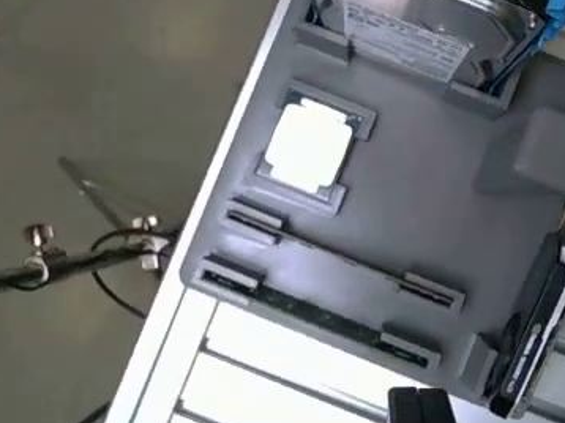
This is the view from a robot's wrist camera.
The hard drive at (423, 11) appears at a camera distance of 24.6 cm.
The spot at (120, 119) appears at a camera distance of 130.2 cm.
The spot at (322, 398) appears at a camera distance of 38.3 cm.
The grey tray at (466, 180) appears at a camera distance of 36.0 cm.
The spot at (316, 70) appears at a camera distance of 37.2 cm.
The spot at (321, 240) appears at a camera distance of 37.1 cm.
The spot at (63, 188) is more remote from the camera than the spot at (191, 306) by 92.3 cm.
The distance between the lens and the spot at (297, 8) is 37.3 cm.
